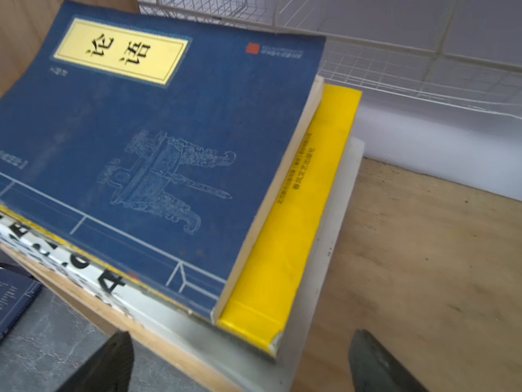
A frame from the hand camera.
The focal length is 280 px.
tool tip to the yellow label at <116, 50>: 0.17 m.
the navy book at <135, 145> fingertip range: 0.10 m.
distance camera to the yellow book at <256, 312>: 0.10 m.
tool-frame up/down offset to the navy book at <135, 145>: Up: 0.04 m.
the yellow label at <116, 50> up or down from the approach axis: Up.
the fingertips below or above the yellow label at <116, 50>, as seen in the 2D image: Below.
